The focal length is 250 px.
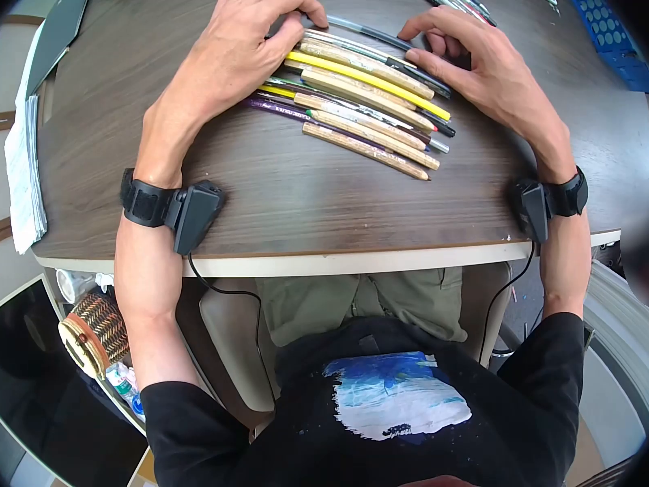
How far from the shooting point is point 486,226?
22.0cm

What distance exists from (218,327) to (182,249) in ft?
0.896

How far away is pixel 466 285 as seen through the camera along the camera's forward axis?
411 millimetres

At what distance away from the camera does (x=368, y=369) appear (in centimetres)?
27.6

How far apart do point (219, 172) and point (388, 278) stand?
11.97 inches

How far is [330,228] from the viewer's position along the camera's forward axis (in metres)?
0.229

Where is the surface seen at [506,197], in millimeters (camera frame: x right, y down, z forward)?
(192, -49, 208)

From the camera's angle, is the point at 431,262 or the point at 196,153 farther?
the point at 431,262

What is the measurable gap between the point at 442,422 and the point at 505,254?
0.656 feet

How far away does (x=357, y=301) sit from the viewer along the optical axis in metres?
0.415

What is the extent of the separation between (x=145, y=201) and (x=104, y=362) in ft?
1.533

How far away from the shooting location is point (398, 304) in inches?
15.42

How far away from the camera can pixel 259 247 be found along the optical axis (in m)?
0.239

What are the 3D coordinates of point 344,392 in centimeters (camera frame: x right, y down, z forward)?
(2.5, 16.9, 24.7)

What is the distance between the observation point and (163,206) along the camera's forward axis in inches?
7.02

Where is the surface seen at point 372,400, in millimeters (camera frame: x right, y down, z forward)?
(56, 176, 237)

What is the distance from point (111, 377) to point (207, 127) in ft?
2.563

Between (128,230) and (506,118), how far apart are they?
341mm

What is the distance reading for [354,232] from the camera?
0.752 feet
